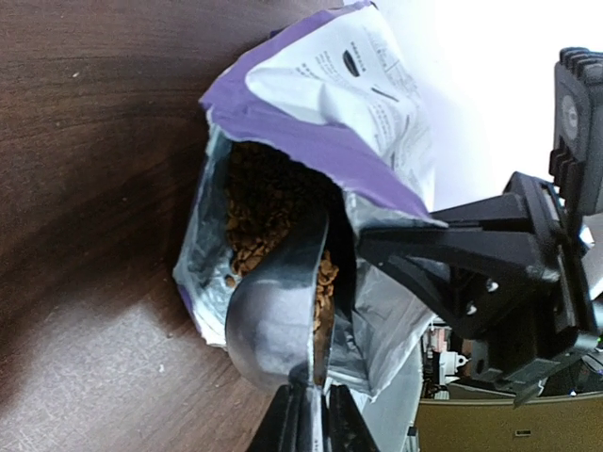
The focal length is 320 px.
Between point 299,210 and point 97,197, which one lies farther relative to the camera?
point 299,210

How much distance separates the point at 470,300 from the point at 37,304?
19.3cm

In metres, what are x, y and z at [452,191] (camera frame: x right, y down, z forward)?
(0.323, -0.099, 0.666)

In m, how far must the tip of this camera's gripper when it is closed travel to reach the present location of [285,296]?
0.035

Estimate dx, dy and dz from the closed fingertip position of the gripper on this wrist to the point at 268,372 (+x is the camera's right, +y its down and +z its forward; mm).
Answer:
(-15, -9, 3)

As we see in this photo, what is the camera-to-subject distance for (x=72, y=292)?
0.372 feet

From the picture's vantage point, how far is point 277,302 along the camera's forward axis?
98 mm

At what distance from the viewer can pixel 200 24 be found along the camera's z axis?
0.192 meters

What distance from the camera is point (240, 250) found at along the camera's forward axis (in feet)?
0.610

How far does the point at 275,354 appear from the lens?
9.4cm

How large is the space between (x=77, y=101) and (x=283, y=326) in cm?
14.2

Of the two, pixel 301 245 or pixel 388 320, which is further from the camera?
pixel 388 320

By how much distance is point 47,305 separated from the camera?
102mm

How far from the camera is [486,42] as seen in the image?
1.655 ft

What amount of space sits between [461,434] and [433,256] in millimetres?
2980

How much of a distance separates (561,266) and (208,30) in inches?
10.54

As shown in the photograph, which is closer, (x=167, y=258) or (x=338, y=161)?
(x=338, y=161)

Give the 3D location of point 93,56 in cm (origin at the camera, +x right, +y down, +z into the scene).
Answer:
(-11.4, -9.4, 12.2)

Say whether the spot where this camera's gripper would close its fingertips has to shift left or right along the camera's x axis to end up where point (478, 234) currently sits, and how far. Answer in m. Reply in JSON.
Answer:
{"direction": "right", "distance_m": 0.070}

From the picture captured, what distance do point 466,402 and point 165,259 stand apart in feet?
10.439

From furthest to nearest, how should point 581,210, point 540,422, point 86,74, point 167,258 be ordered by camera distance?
point 540,422
point 167,258
point 86,74
point 581,210

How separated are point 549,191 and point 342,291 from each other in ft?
0.459

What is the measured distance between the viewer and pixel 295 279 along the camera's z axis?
101 mm

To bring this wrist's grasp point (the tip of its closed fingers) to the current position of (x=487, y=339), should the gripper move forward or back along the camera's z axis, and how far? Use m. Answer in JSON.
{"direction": "forward", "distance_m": 0.037}

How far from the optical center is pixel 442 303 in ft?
0.466

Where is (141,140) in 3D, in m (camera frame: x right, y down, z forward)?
(-0.093, -0.052, 0.153)

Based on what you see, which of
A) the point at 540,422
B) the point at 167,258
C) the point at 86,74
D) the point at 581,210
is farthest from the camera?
the point at 540,422
